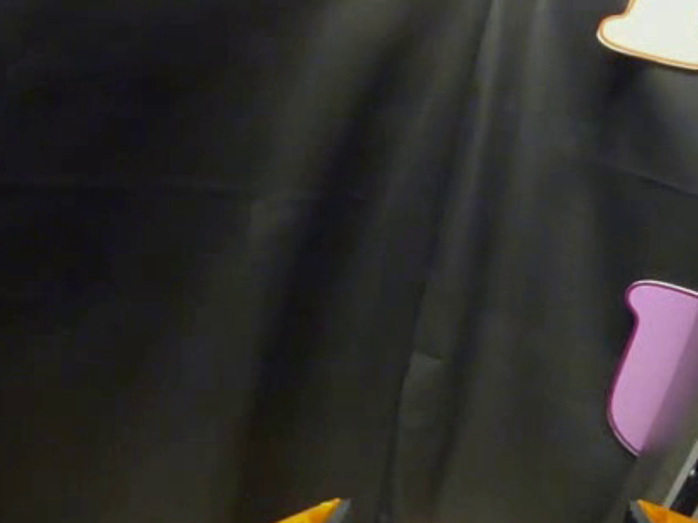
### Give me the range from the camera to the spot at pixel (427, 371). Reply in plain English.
Looking through the camera, the spot at pixel (427, 371) is about 29.1 inches away.

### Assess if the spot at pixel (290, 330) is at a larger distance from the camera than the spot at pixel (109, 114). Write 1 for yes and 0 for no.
1

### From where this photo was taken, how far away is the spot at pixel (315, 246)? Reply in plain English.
The range from the camera to the spot at pixel (315, 246) is 21.3 inches.

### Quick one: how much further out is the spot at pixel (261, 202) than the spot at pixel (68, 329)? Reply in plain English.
In this image, the spot at pixel (261, 202) is behind the spot at pixel (68, 329) by roughly 4.6 inches.

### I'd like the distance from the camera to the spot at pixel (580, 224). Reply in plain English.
The spot at pixel (580, 224) appears at a camera distance of 26.2 inches.

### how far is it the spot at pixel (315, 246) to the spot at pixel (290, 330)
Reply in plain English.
The straight-line distance between the spot at pixel (315, 246) and the spot at pixel (290, 330) is 3.9 inches.

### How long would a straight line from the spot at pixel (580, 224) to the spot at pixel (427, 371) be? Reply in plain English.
The actual distance between the spot at pixel (580, 224) and the spot at pixel (427, 371) is close to 12.3 inches.

